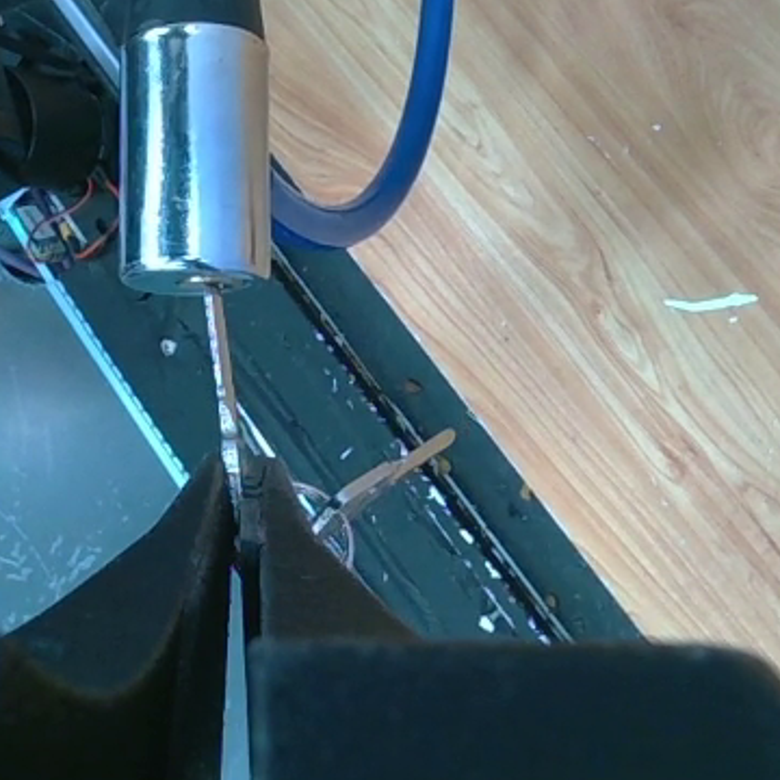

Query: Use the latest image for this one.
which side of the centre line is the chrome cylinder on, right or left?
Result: left
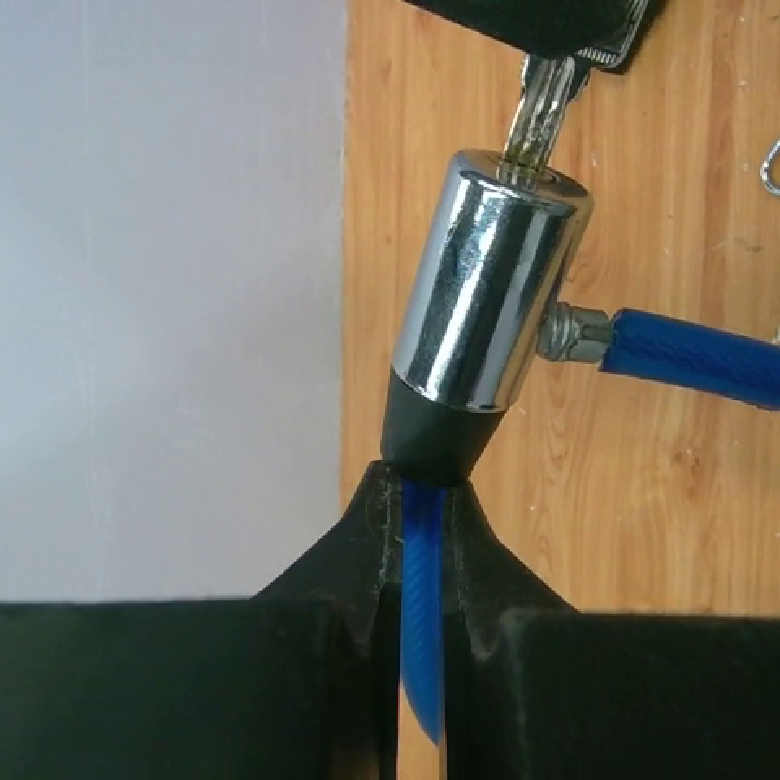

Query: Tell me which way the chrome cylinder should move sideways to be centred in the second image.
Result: left
